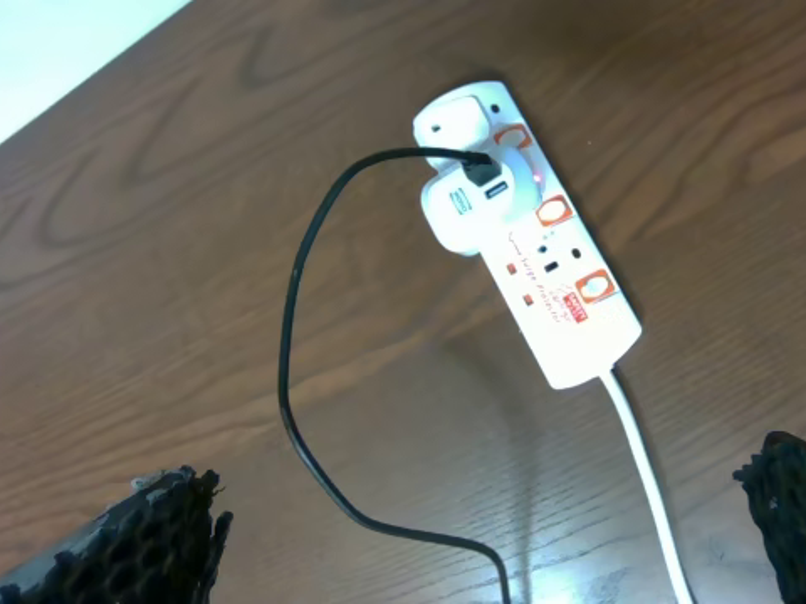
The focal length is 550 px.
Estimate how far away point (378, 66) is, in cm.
40.3
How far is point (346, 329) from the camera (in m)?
0.399
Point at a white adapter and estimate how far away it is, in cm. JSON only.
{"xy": [504, 217], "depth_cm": 31.6}
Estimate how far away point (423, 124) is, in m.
0.360
